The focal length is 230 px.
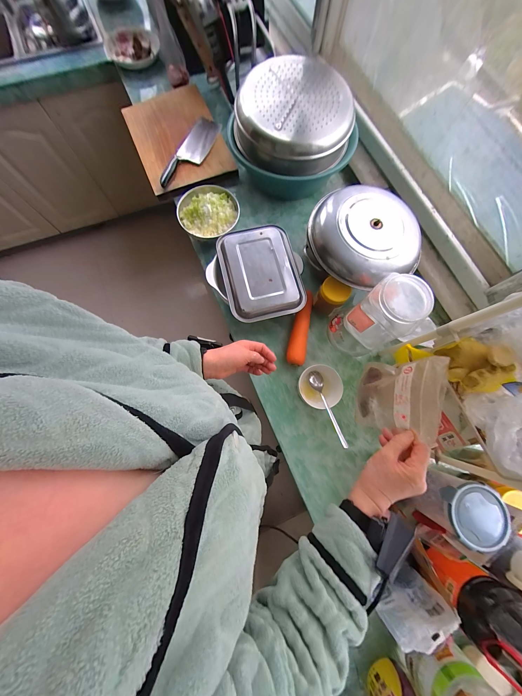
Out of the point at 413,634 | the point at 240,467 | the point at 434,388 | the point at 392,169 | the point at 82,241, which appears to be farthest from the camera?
the point at 82,241

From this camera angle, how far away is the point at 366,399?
477 millimetres

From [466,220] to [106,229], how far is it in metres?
1.904

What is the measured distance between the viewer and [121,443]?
15.2 cm

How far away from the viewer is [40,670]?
8.5cm

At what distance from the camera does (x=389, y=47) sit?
68.0 centimetres

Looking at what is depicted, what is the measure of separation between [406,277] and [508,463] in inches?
12.63

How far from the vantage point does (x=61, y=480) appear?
0.140 metres

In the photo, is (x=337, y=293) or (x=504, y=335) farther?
(x=337, y=293)

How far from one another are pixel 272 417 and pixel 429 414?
13.35 inches

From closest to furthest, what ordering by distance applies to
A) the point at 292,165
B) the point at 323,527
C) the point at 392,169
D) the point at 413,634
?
the point at 323,527, the point at 413,634, the point at 292,165, the point at 392,169

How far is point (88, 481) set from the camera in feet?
0.490

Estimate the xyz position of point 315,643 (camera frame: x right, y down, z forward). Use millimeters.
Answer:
(57, 308, 244)

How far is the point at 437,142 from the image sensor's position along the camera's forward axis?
62.8cm

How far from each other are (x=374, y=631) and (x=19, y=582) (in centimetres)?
74.7

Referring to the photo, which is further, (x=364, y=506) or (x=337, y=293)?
(x=337, y=293)

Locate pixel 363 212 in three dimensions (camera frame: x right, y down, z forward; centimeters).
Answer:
(23.5, -30.9, 53.3)

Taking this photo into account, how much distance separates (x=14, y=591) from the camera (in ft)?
0.358

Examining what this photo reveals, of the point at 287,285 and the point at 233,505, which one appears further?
the point at 287,285

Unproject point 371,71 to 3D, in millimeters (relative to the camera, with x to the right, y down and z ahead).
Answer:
(342, -856, 721)

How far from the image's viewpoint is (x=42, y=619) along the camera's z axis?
94 millimetres

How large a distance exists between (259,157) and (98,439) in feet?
2.652

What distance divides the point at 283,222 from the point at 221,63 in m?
0.529
